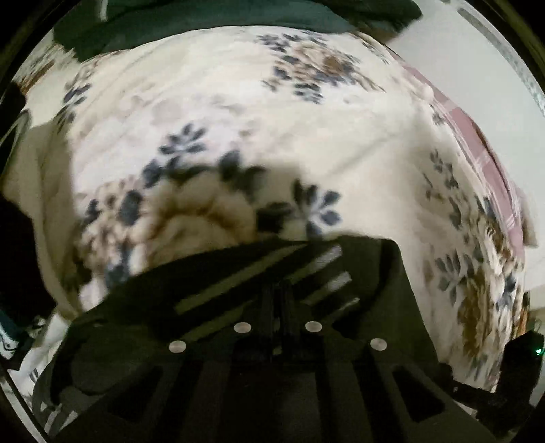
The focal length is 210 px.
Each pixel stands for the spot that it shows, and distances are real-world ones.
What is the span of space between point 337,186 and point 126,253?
0.20 meters

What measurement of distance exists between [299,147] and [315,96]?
99mm

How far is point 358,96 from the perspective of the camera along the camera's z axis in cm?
25.5

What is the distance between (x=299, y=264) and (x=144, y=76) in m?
0.30

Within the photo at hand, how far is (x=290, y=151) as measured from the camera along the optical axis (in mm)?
198

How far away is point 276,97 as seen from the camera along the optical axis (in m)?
0.21

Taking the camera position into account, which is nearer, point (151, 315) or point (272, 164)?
point (151, 315)

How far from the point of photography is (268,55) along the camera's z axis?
0.785 feet

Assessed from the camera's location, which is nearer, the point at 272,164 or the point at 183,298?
the point at 183,298

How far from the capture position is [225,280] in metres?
0.13

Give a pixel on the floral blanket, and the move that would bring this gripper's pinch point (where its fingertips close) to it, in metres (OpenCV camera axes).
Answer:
[238,112], offset (-0.039, -0.158, 0.066)

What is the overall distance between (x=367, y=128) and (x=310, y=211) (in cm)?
15.7

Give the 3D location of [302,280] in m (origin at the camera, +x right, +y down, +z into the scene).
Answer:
(0.018, 0.034, 0.137)

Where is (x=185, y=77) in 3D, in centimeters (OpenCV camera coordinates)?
(-11.4, -19.0, 19.5)

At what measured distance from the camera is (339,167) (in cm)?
20.7

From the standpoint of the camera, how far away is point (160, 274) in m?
0.13

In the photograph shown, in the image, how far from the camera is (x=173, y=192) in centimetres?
16.0
